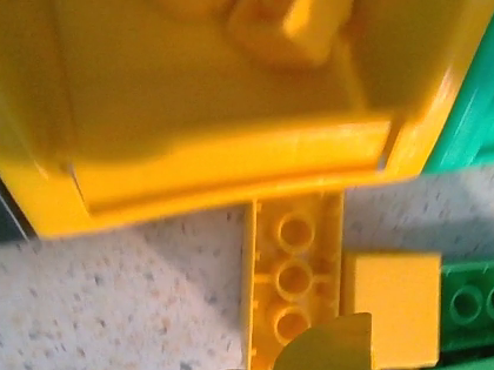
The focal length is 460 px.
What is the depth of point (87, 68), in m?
0.152
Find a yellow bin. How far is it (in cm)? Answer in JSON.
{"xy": [113, 113], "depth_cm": 15.4}
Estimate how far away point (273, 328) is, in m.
0.155
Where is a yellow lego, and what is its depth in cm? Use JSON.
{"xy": [393, 286], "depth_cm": 15.3}
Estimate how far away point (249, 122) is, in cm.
12.7
